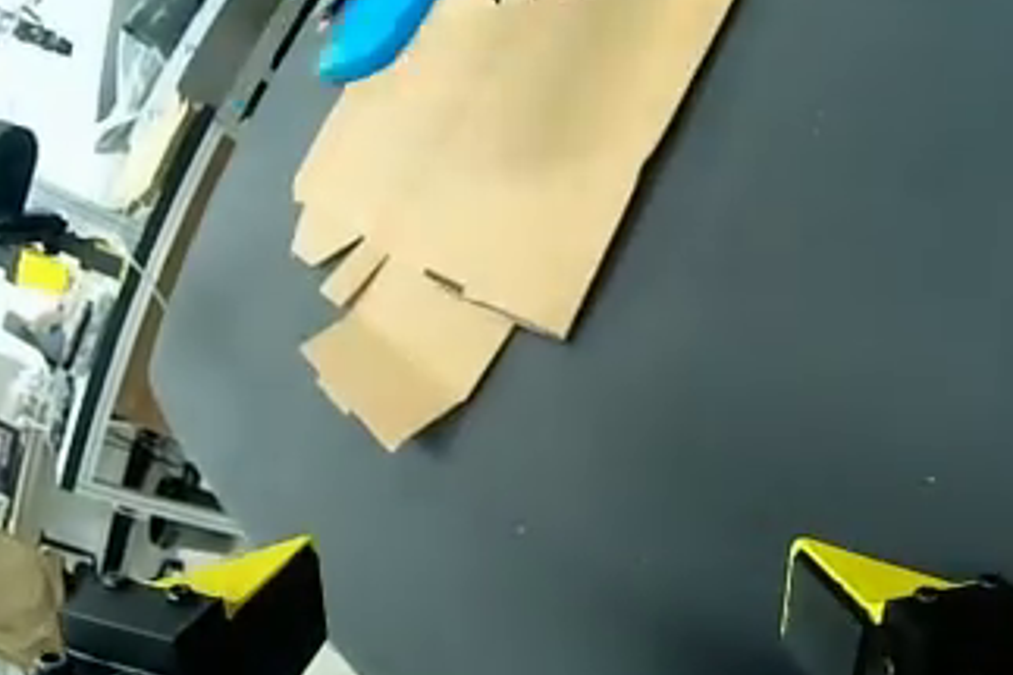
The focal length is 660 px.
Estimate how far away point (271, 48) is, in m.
2.041
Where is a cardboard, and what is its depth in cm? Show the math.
Location: (415, 346)
Edges: (348, 409), (457, 300)
Size in the image = sqrt((457 - 348)^2 + (409 - 300)^2) = 154 px
Real size ≈ 8.0 cm
Distance from the camera = focal length * real size / size in the image = 660 * 8.0 / 154 = 34.3 cm
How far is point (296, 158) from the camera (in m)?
0.617
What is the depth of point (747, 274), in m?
0.232
